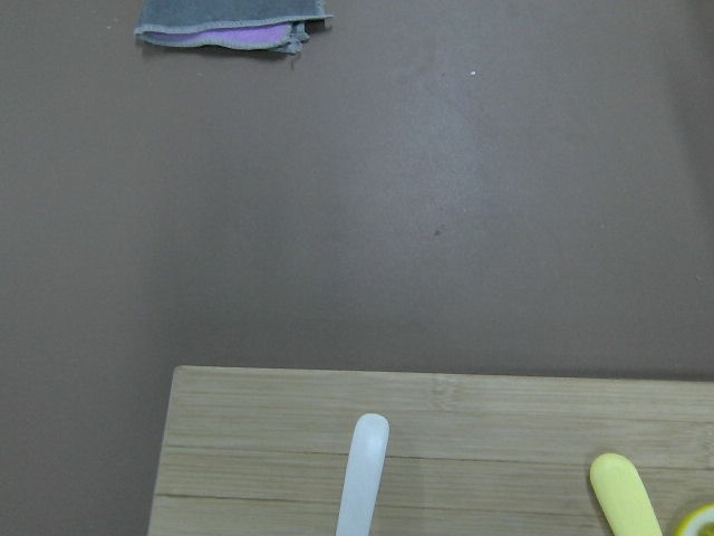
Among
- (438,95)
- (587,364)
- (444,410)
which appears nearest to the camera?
(444,410)

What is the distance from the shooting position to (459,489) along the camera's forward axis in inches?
9.78

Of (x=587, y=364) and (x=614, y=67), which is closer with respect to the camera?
(x=587, y=364)

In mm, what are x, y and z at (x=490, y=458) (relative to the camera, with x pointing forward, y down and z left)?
(253, 94, -65)

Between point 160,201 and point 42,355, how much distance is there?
11.2 cm

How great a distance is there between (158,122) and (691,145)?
34.8 centimetres

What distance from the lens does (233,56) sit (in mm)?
365

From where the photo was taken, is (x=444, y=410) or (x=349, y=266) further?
(x=349, y=266)

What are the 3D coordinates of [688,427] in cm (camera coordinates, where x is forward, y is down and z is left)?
(25.4, 8.0, -16.4)

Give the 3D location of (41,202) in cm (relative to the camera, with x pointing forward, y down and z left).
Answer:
(33.0, -4.1, 20.3)

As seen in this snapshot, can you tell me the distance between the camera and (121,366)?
29.3 cm

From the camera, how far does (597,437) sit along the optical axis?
25.4cm

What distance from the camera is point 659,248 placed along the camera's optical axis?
30.5cm

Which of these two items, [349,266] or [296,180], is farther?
[296,180]

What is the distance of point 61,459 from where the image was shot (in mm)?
276

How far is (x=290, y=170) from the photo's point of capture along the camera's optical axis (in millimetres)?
332

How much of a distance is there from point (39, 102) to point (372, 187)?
0.24 m

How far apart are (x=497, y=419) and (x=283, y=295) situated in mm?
136

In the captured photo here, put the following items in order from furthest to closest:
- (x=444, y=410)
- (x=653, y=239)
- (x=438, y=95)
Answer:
1. (x=438, y=95)
2. (x=653, y=239)
3. (x=444, y=410)

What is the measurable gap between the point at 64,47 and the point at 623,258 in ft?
1.33

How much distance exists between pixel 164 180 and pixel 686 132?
33.8cm

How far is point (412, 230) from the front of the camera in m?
0.32

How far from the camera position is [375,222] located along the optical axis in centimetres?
31.7
